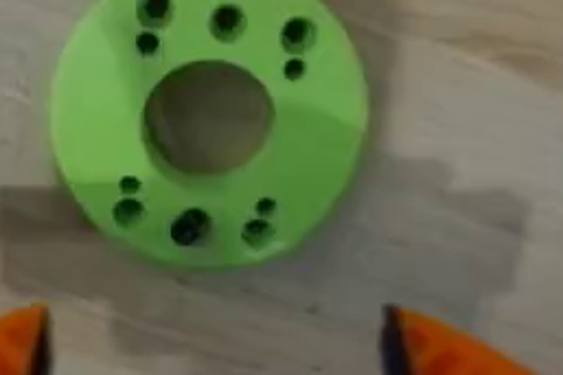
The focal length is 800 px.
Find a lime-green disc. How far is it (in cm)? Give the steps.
Position in the image: (209, 7)
Endpoints: (68, 41), (348, 181)
Size in the image = √((348 − 68)² + (181 − 41)²) = 313 px
Real size ≈ 8.7 cm
Distance from the camera = focal length × real size / size in the image = 800 × 8.7 / 313 = 22.2 cm
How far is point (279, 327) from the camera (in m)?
0.276
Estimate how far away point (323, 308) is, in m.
0.273
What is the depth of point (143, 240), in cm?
23.7
